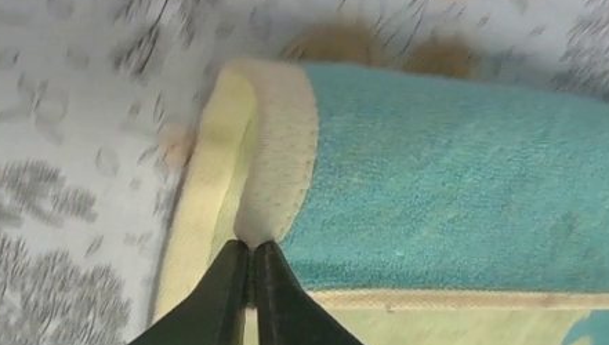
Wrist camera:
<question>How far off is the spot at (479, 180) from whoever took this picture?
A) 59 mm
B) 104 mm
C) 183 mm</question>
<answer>C</answer>
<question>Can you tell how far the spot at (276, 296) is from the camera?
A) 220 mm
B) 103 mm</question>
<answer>B</answer>
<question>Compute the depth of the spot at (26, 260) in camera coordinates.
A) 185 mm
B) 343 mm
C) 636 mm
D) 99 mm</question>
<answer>A</answer>
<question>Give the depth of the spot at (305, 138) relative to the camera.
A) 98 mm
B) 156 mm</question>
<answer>B</answer>
